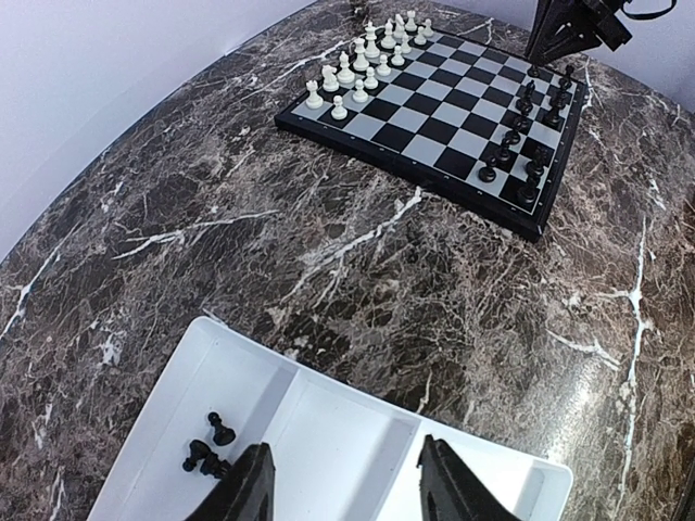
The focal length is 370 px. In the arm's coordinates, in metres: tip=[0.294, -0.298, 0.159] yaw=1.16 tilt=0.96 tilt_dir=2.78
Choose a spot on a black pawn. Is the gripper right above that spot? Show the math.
Black pawn: at (225, 434)
Spot straight below the gripper: (362, 462)
Error right in the image: about -0.089 m
Error up in the image: about 0.016 m
Image right, in the arm's axes = (cos(yaw), sin(yaw)) = (cos(1.16), sin(1.16)) = (0.399, 0.917)
Image up, in the arm's axes = (-sin(yaw), cos(yaw)) = (-0.917, 0.399)
Move = error right * image right + error up * image up = -0.089 * (0.399, 0.917) + 0.016 * (-0.917, 0.399) = (-0.050, -0.075) m
Goal = tip + move = (0.294, -0.298) + (-0.050, -0.075) = (0.244, -0.373) m
Length of the move = sqrt((-0.050)^2 + (-0.075)^2) = 0.090 m
Lined up (within 0.02 m)? 0.090 >= 0.02, so no
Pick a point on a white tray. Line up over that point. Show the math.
White tray: at (345, 447)
Spot straight below the gripper: (362, 462)
Error right in the image: about -0.010 m
Error up in the image: about 0.010 m
Image right, in the arm's axes = (cos(yaw), sin(yaw)) = (cos(1.16), sin(1.16)) = (0.399, 0.917)
Image up, in the arm's axes = (-sin(yaw), cos(yaw)) = (-0.917, 0.399)
Move = error right * image right + error up * image up = -0.010 * (0.399, 0.917) + 0.010 * (-0.917, 0.399) = (-0.013, -0.005) m
Goal = tip + move = (0.294, -0.298) + (-0.013, -0.005) = (0.281, -0.303) m
Length of the move = sqrt((-0.013)^2 + (-0.005)^2) = 0.014 m
Lined up before the move (within 0.02 m)? 0.014 < 0.02, so yes
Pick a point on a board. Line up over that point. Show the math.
Board: at (440, 114)
Spot straight below the gripper: (362, 462)
Error right in the image: about 0.093 m
Error up in the image: about 0.303 m
Image right, in the arm's axes = (cos(yaw), sin(yaw)) = (cos(1.16), sin(1.16)) = (0.399, 0.917)
Image up, in the arm's axes = (-sin(yaw), cos(yaw)) = (-0.917, 0.399)
Move = error right * image right + error up * image up = 0.093 * (0.399, 0.917) + 0.303 * (-0.917, 0.399) = (-0.241, 0.206) m
Goal = tip + move = (0.294, -0.298) + (-0.241, 0.206) = (0.053, -0.092) m
Length of the move = sqrt((-0.241)^2 + 0.206^2) = 0.317 m
Lined up before the move (within 0.02 m)? 0.317 >= 0.02, so no
